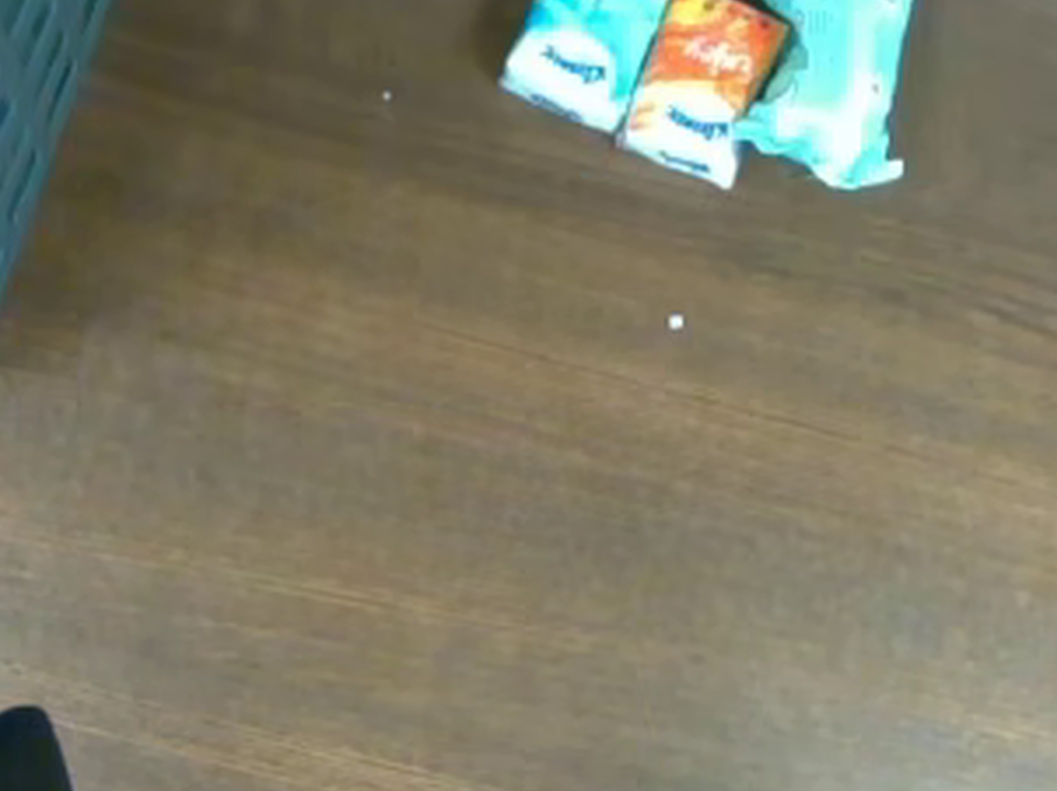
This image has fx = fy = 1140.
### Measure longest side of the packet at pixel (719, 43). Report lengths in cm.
I'd say 7.4 cm.

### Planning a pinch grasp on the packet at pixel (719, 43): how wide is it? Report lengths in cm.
That'd be about 4.4 cm.

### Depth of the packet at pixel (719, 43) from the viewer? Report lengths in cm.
46.8 cm.

